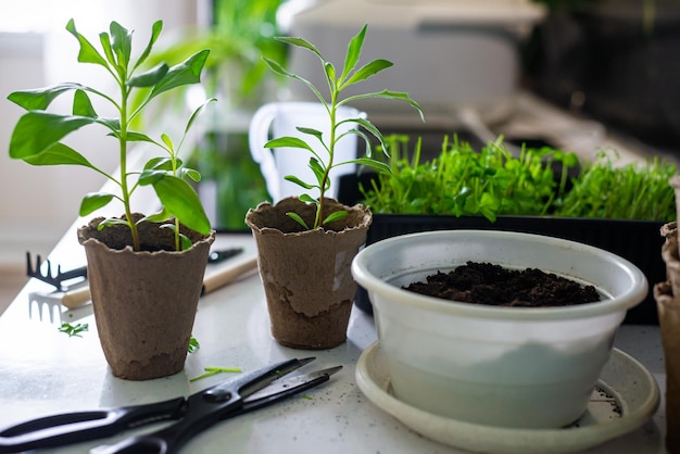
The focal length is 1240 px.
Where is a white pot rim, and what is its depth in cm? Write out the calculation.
Pixel: (498, 312)
Edge pixels: (352, 270), (647, 288)
Apparent size = sqrt((647 - 352)^2 + (288 - 270)^2) = 296 px
Physical size ≈ 18.0 cm
Distance from the camera = focal length * physical size / apparent size = 1240 * 18.0 / 296 = 75.4 cm
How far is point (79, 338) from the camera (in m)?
0.922
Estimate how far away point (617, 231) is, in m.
0.941
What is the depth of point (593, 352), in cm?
75.9
